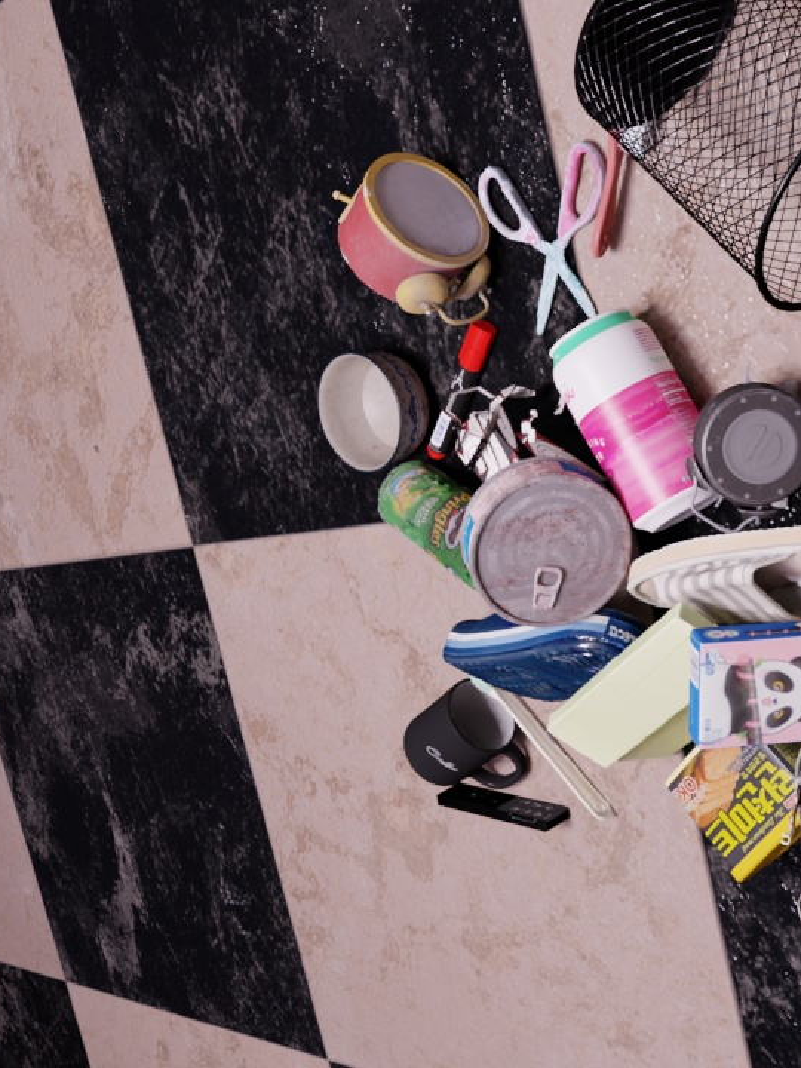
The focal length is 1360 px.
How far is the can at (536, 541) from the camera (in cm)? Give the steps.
Edge pixels: (463, 541), (633, 541)
Physical size across the view ≈ 13.4 cm
Apparent size = 633 - 463 = 170 px
Depth = focal length · physical size / apparent size = 1360 · 13.4 / 170 = 107.2 cm
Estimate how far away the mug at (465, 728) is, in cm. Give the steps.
Edge pixels: (404, 754), (525, 754)
Physical size across the view ≈ 11.8 cm
Apparent size = 525 - 404 = 121 px
Depth = focal length · physical size / apparent size = 1360 · 11.8 / 121 = 132.6 cm
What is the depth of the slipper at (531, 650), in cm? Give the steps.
Edge pixels: (443, 648), (638, 636)
Physical size across the view ≈ 17.4 cm
Apparent size = √((638 - 443)² + (648 - 636)²) = 195 px
Depth = focal length · physical size / apparent size = 1360 · 17.4 / 195 = 121.4 cm
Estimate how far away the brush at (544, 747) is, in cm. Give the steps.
Edge pixels: (475, 677), (605, 819)
Physical size across the view ≈ 18.2 cm
Apparent size = √((605 - 475)² + (819 - 677)²) = 193 px
Depth = focal length · physical size / apparent size = 1360 · 18.2 / 193 = 128.2 cm
